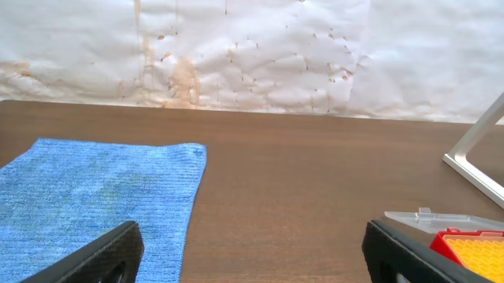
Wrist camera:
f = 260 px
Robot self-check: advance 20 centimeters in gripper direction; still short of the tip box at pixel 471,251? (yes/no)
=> no
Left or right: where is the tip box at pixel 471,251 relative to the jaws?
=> For the tip box at pixel 471,251, it's right.
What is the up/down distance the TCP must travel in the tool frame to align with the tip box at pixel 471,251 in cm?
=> 11.9 centimeters down in the wrist view.
